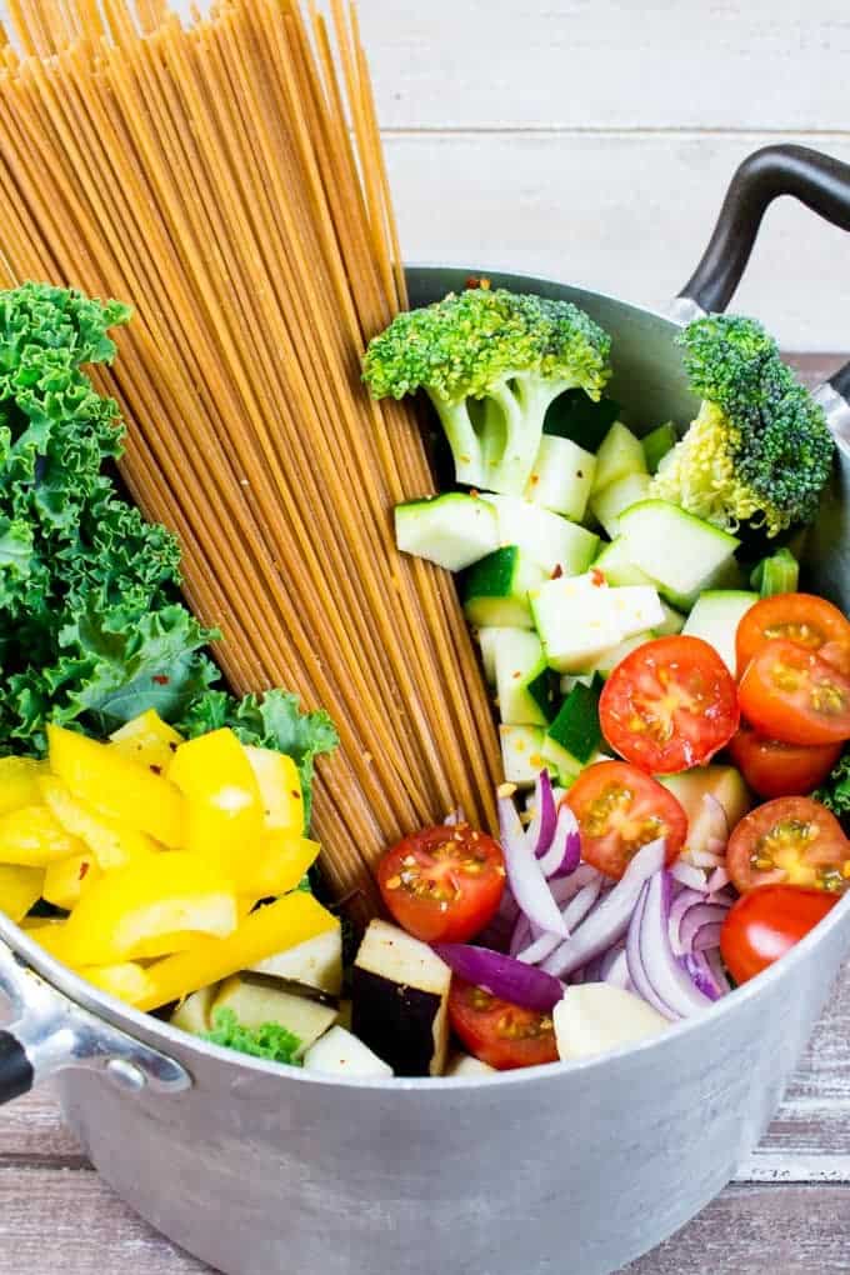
Find the true width of the halved cherry tomato at column 669, row 705.
Answer: 3.1 cm
Guess the length of the diced eggplant at column 401, row 1001.
Answer: 3.5 cm
I'd like to know the width of the sliced red onion at column 526, row 873.
Answer: 0.8 cm
